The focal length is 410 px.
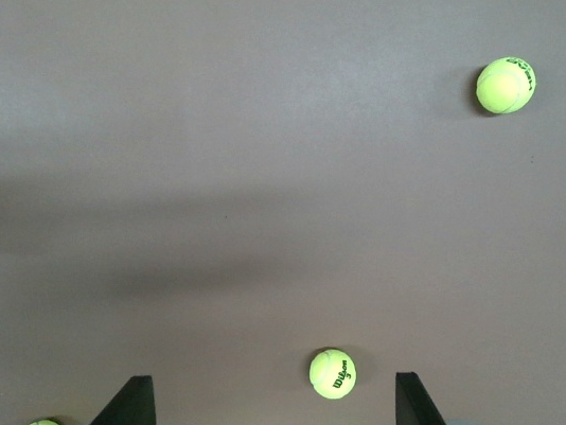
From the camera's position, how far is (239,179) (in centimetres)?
57.0

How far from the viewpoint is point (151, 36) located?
539 millimetres

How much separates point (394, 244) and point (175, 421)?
0.447 m

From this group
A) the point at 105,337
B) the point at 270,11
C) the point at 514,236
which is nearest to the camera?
the point at 270,11

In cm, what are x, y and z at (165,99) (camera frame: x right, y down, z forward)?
(-15.3, -14.9, 55.3)

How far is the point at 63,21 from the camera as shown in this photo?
0.540m

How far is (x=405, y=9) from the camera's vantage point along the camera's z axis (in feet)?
1.707

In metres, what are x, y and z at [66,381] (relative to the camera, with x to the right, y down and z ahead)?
(-0.338, 0.264, 0.641)

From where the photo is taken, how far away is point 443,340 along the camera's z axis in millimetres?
606

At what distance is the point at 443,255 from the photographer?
580 mm

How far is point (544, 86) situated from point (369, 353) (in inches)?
17.61

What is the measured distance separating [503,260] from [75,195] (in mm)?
617

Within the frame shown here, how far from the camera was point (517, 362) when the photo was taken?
0.609m

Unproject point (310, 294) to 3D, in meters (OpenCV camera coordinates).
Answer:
(0.040, 0.121, 0.599)

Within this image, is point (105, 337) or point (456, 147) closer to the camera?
point (456, 147)

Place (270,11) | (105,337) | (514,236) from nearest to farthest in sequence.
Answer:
(270,11), (514,236), (105,337)

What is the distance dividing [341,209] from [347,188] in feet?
0.100

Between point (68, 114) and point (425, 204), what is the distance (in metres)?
0.499

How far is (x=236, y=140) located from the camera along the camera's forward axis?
560 mm

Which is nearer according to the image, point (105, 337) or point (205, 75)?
point (205, 75)

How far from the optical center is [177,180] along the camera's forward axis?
0.574 meters

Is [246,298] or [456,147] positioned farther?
[246,298]

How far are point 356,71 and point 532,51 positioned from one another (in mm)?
230
